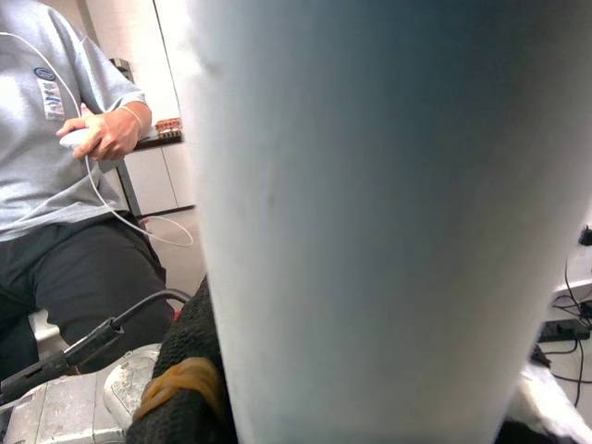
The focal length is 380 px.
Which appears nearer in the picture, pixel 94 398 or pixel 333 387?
pixel 333 387

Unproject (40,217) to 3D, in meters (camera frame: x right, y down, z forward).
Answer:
(-0.568, -0.003, 0.808)

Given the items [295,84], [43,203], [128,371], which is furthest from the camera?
[43,203]

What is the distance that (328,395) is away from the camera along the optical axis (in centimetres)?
6.2

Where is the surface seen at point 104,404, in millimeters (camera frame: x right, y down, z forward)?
(-131, 126, 250)

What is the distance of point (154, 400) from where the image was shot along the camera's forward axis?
0.07m

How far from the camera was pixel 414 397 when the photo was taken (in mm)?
61

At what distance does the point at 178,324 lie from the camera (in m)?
0.07

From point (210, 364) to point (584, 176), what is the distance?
68 mm

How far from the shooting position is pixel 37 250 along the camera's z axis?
30.60 inches

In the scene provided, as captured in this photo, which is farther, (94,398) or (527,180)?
(94,398)

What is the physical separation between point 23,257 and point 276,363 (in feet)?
2.97

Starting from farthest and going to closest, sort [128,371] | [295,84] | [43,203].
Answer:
[43,203]
[128,371]
[295,84]

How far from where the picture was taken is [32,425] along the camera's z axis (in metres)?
0.25

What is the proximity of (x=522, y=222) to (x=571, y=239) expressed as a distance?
0.01 m

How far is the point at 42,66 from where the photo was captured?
2.781 feet

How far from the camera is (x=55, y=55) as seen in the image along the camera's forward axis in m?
0.87

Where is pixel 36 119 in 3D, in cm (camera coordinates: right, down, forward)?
(-59.2, -22.5, 82.9)

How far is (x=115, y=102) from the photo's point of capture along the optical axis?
944 millimetres

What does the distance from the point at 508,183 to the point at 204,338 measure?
58 millimetres

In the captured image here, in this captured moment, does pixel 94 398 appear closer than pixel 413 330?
No

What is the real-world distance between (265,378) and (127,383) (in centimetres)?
22.6

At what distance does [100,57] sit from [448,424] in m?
1.13
